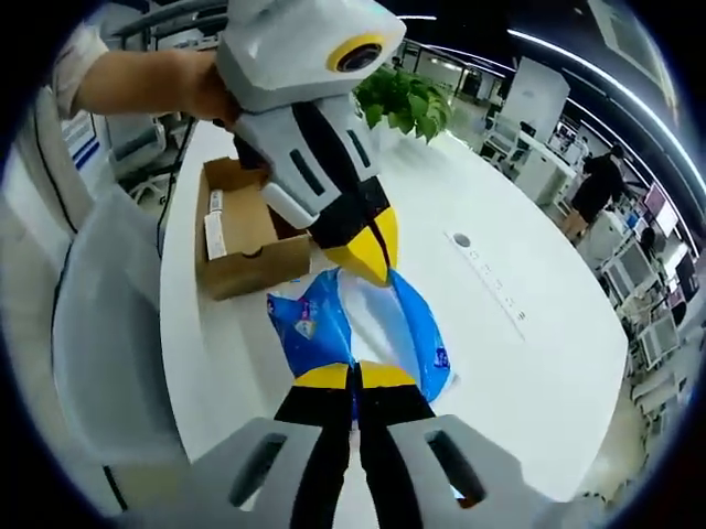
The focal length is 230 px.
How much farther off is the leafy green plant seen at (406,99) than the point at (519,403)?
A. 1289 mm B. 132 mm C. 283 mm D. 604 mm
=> C
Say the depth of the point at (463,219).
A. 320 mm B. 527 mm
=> B
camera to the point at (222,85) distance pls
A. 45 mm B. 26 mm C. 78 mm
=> C
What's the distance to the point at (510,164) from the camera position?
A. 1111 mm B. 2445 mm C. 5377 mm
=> B
